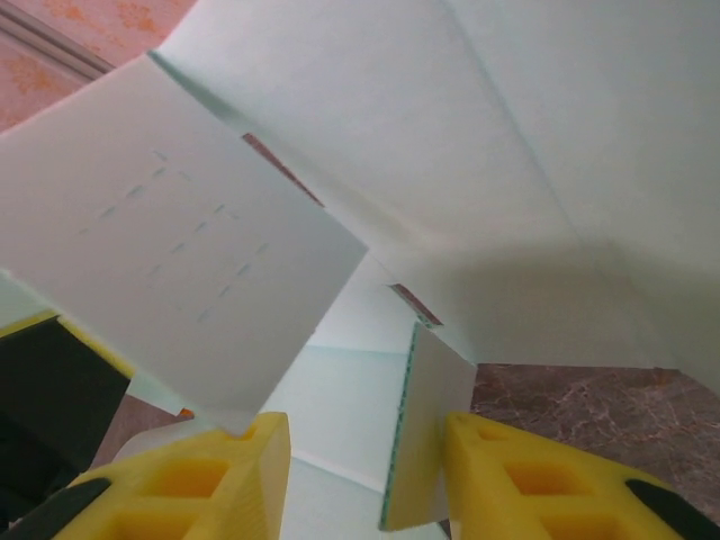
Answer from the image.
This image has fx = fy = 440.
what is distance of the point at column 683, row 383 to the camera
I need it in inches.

Roughly 6.5 inches from the viewpoint.

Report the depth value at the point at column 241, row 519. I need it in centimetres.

I'd estimate 6.3 centimetres.

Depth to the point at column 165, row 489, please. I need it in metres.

Depth: 0.069 metres.

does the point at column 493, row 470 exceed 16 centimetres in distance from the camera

nope

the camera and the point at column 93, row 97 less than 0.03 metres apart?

nope

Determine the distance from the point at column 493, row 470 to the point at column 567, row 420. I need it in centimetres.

Approximately 13.9 centimetres.

